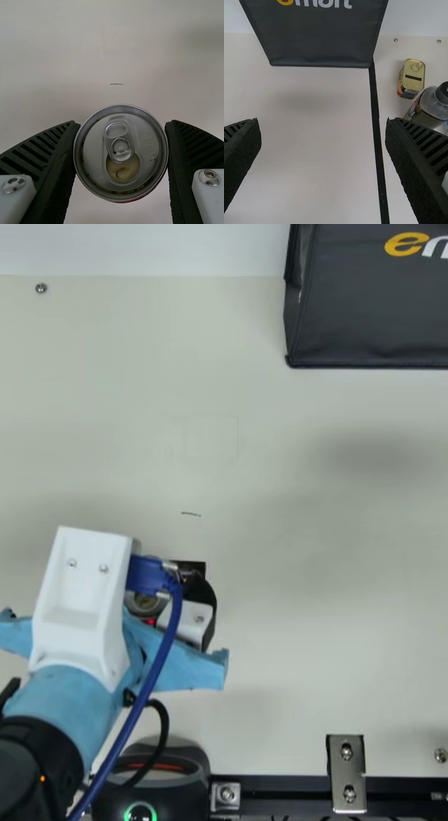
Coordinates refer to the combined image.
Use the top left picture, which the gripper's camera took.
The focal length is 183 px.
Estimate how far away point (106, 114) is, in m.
0.12
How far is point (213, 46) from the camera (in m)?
0.36
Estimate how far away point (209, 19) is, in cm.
38.3
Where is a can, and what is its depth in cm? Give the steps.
Position in the image: (145, 139)
Edge pixels: (120, 104), (120, 202)
Span in pixels = 202 - 104 = 98 px
Physical span ≈ 5.7 cm
Depth = focal length · physical span / span in pixels = 183 · 5.7 / 98 = 10.6 cm
